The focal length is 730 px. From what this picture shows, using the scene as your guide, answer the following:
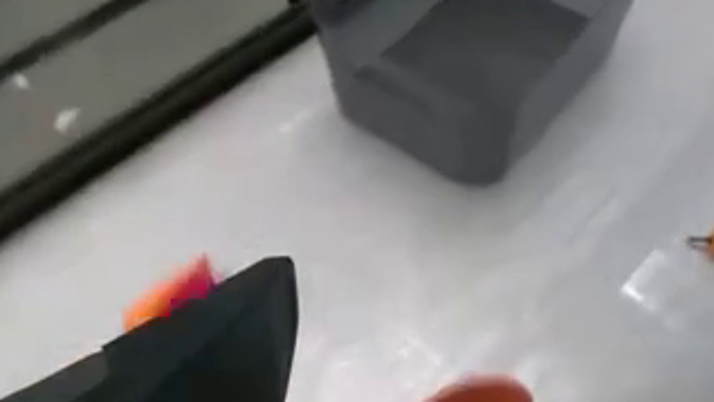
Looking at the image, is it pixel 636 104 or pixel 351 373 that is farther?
pixel 636 104

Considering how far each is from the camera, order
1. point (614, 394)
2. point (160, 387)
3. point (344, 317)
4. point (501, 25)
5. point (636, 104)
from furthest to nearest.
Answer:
point (501, 25), point (636, 104), point (344, 317), point (614, 394), point (160, 387)

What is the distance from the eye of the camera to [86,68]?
1784 millimetres

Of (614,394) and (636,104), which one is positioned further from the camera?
(636,104)

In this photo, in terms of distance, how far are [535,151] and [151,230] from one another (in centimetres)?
23.1

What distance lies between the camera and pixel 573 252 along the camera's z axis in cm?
40.0

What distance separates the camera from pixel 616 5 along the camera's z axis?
423mm

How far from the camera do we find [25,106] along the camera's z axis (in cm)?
172.1

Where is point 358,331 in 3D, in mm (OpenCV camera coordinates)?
(2, 67, 383)

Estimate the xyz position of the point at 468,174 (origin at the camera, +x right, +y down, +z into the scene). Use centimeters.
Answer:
(6.6, -1.6, 41.9)

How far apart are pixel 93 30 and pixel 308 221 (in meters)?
1.623

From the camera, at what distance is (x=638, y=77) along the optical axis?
473 millimetres

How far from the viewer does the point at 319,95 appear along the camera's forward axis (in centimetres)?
47.9

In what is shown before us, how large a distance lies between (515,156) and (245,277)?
13.41 inches

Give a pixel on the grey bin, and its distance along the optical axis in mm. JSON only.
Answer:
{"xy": [483, 28], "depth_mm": 504}

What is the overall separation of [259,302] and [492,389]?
0.204 m

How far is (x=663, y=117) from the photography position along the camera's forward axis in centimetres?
45.2

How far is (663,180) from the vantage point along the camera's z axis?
42.4 cm
